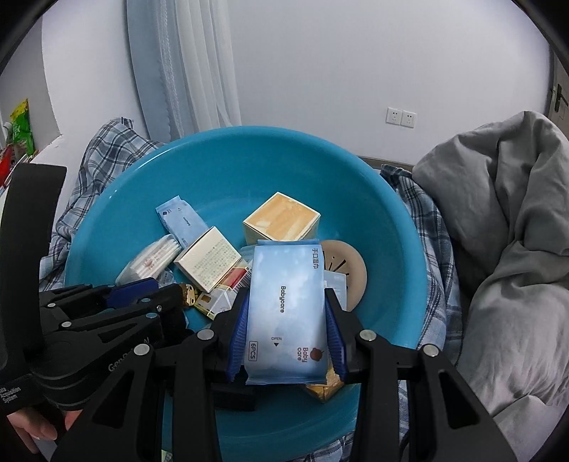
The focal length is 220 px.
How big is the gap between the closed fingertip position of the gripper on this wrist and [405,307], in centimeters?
8.6

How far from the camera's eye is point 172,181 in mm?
252

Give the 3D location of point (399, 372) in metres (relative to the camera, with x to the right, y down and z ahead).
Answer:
(0.043, 0.050, 0.061)

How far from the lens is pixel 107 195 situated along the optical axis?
18.7 cm

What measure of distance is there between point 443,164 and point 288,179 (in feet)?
0.663

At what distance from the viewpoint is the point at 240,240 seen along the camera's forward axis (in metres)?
0.263

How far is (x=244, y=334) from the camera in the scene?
0.317ft

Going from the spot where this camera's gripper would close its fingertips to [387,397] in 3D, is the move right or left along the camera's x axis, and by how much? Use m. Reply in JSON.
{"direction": "right", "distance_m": 0.029}

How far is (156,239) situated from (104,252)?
0.076 metres

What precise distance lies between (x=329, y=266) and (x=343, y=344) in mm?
142

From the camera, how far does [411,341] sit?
115mm

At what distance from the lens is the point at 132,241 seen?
0.214m

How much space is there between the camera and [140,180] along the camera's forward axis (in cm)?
22.0

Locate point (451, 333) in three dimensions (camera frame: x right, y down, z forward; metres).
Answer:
(0.156, 0.088, 0.144)

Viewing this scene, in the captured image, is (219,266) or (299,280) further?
(219,266)

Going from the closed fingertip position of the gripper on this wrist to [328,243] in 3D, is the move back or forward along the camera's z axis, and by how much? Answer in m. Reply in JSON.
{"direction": "forward", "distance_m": 0.092}

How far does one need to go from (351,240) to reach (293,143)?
0.137 metres

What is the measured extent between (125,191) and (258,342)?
23.1cm

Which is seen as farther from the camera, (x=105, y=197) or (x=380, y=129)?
(x=380, y=129)

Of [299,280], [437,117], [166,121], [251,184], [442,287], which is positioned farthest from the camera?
[437,117]

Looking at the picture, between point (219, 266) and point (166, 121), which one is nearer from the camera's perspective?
point (219, 266)

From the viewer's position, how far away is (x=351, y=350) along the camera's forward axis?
0.070 metres

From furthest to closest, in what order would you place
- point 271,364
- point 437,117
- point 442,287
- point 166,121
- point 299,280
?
point 437,117
point 166,121
point 442,287
point 299,280
point 271,364

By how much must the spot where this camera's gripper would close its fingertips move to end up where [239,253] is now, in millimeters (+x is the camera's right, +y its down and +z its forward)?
(-47, -21, 97)

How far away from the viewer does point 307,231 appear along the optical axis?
0.214 metres

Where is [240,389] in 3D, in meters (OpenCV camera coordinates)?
(-0.029, 0.103, 0.121)

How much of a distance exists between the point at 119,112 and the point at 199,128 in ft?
0.915
